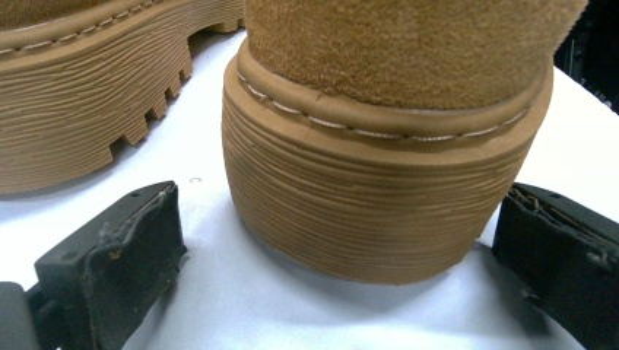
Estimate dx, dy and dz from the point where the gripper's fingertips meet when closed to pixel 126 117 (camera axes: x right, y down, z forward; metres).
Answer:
(-0.077, -0.028, 0.006)

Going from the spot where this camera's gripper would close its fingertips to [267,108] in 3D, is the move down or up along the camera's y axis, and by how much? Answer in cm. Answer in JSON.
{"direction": "up", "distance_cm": 2.1}

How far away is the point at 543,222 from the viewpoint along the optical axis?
6.8 centimetres

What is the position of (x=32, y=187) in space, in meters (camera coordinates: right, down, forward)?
(-0.091, 0.004, 0.103)

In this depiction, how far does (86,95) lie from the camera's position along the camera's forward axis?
0.102 meters

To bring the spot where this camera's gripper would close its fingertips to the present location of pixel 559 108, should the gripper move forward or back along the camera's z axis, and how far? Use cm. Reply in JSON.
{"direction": "forward", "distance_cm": 3.9}

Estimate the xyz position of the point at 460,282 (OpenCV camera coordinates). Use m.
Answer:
(0.044, 0.031, 0.091)

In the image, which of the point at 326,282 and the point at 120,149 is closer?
the point at 326,282

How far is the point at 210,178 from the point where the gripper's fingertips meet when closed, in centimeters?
4.6

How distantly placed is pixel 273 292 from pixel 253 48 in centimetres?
6.4

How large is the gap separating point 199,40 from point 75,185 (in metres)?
0.125

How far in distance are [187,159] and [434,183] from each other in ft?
0.316

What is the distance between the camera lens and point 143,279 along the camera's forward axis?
0.066 m

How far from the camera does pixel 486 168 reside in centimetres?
6.3

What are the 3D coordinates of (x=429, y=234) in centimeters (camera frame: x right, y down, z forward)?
(2.6, 1.3, 6.9)

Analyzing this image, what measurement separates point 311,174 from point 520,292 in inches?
2.67

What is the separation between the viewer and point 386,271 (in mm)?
76

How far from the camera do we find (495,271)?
9.2 centimetres

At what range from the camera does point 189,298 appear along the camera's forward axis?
0.086m

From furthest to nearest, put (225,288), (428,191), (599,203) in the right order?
(599,203) → (225,288) → (428,191)

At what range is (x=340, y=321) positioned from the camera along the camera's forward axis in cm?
8.3

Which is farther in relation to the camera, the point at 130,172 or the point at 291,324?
the point at 130,172

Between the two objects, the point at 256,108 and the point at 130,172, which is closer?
the point at 256,108

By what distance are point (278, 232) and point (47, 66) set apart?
8.3 cm

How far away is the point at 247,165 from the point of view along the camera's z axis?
7.6cm

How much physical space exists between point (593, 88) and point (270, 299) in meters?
1.386

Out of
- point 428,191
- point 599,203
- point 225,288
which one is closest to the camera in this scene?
point 428,191
